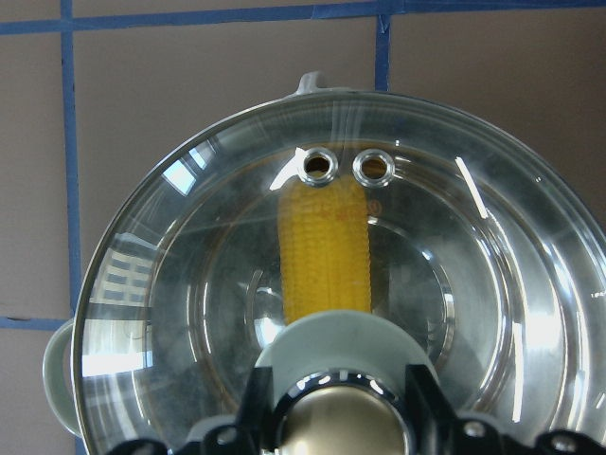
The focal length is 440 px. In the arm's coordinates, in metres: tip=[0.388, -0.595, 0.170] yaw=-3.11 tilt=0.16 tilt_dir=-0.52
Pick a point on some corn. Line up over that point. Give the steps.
Corn: pixel (323, 227)
Where the gripper would land: (338, 389)
Gap right in the picture ≈ -0.011 m
Gap up in the picture ≈ 0.058 m
Picture right, in the arm's axes = (cos(yaw), sin(yaw)) = (cos(-3.11), sin(-3.11)) = (-1.000, -0.032)
Picture up, in the arm's axes = (-sin(yaw), cos(yaw)) = (0.032, -1.000)
Move = gap right × picture right + gap up × picture up = -0.011 × (-1.000, -0.032) + 0.058 × (0.032, -1.000) = (0.013, -0.058) m
Goal = tip + move = (0.388, -0.595) + (0.013, -0.058) = (0.401, -0.653) m
Length of the move = √(0.013² + (-0.058)²) = 0.059 m
Lined up before the move (within 0.02 m)? 0.059 ≥ 0.02, so no
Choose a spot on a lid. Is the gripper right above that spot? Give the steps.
Lid: pixel (396, 208)
Where the gripper would land: (338, 389)
Gap right in the picture ≈ 0.027 m
Gap up in the picture ≈ 0.067 m
Picture right, in the arm's axes = (cos(yaw), sin(yaw)) = (cos(-3.11), sin(-3.11)) = (-1.000, -0.032)
Picture up, in the arm's axes = (-sin(yaw), cos(yaw)) = (0.032, -1.000)
Move = gap right × picture right + gap up × picture up = 0.027 × (-1.000, -0.032) + 0.067 × (0.032, -1.000) = (-0.025, -0.068) m
Goal = tip + move = (0.388, -0.595) + (-0.025, -0.068) = (0.363, -0.663) m
Length of the move = √((-0.025)² + (-0.068)²) = 0.072 m
Lined up (within 0.02 m)? 0.072 ≥ 0.02, so no
